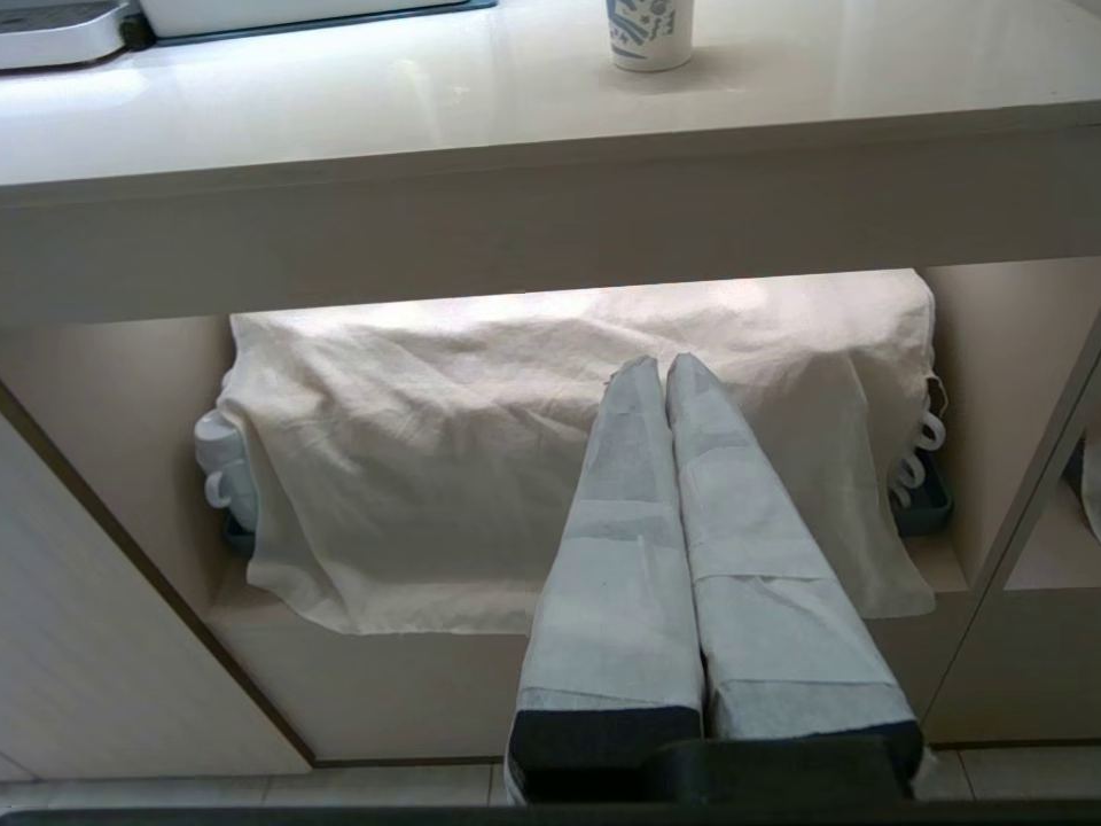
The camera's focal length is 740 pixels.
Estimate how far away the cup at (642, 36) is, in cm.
46.9
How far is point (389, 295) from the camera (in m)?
0.498
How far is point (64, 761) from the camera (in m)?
1.016
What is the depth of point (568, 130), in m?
0.429
